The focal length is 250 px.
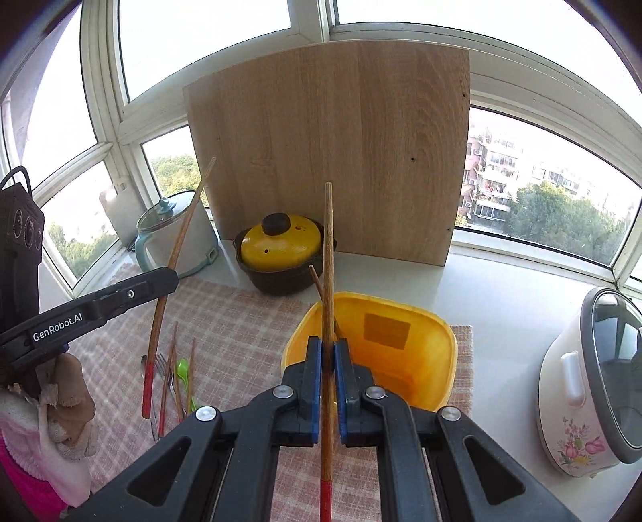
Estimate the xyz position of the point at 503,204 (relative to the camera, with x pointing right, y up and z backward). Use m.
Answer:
(0.399, 0.165, -0.420)

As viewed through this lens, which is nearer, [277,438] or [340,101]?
[277,438]

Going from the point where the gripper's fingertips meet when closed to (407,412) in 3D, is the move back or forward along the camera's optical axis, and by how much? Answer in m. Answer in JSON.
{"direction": "back", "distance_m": 0.060}

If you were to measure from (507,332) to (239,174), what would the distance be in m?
0.601

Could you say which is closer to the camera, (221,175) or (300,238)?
(300,238)

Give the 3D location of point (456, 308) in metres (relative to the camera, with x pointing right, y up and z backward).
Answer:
(0.233, -0.052, -0.385)

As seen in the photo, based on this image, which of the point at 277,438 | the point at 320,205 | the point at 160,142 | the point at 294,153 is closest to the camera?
the point at 277,438

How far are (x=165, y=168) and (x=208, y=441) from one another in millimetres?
877

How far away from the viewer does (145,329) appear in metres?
0.413

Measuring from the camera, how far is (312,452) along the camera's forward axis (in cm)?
25.1

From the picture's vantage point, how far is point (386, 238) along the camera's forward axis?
46.5 centimetres

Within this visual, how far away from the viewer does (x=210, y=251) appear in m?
0.530

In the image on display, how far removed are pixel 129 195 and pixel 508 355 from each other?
1.121 meters

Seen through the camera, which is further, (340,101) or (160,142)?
(160,142)

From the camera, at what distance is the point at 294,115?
1.169 feet

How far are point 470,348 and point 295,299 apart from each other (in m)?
0.306

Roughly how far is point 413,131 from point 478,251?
12.24 inches

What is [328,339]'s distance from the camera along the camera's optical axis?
122mm

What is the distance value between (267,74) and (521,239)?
0.647 meters

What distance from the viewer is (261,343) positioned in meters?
0.375

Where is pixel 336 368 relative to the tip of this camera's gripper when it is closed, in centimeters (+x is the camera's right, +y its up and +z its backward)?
(0.4, -0.1, 3.0)

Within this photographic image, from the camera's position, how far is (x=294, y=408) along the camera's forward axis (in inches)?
2.97

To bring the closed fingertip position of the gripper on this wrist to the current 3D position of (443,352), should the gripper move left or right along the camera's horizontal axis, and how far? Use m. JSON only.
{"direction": "right", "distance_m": 0.112}

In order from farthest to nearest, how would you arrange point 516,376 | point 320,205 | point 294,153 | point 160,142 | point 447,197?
point 160,142 > point 320,205 > point 294,153 > point 447,197 > point 516,376

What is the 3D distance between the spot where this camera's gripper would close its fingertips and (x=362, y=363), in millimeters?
215

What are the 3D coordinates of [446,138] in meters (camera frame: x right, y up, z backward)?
(0.193, 0.220, -0.305)

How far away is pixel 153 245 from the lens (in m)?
0.425
